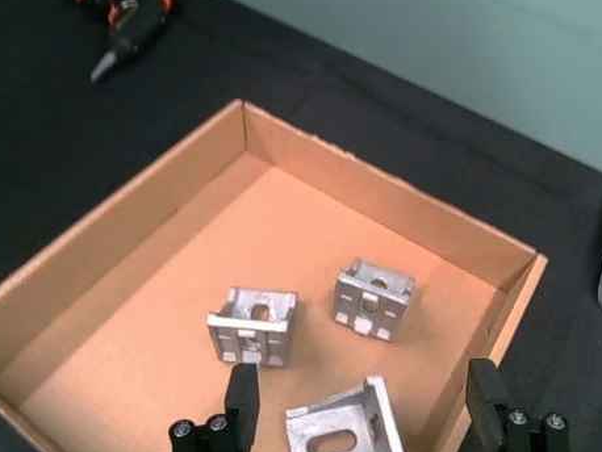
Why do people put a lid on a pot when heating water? A lid traps heat, so the water boils sooner.
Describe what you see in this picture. An open cardboard box holding silvery metal brackets sits on a black surface, with two black gripper fingers at the bottom edge.
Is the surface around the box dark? Yes, the surface around the box is black.
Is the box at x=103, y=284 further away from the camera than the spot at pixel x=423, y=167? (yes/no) No
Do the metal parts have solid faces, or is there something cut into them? They have rounded slots cut into them.
